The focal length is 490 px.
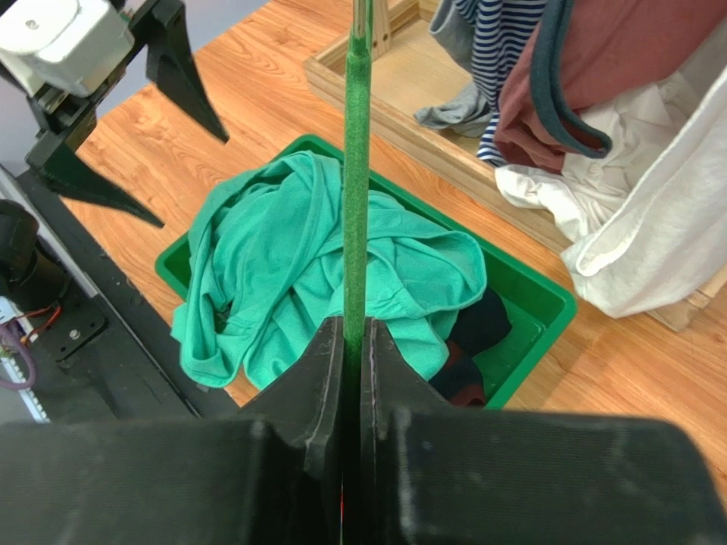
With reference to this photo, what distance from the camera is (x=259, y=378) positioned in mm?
412

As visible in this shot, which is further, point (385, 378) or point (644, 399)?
point (644, 399)

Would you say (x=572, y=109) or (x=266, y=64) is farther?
(x=266, y=64)

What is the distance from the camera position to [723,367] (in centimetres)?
46.2

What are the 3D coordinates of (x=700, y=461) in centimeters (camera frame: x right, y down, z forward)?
(2.3, 1.3, 3.3)

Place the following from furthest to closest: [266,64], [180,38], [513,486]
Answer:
[266,64] > [180,38] > [513,486]

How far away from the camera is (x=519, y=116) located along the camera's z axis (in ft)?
1.442

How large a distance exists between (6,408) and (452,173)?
575mm

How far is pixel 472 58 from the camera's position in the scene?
1.568 feet

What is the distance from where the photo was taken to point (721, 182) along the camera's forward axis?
1.071 ft

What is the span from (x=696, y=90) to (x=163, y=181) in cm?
65.2

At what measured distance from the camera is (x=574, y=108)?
1.483 ft

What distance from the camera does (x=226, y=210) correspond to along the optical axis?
1.640ft

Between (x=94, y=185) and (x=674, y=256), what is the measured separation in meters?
0.423

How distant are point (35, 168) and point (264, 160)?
1.357 ft

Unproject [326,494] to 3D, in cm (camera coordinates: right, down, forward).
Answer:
(-0.5, 2.8, 6.1)

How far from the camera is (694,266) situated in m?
0.397
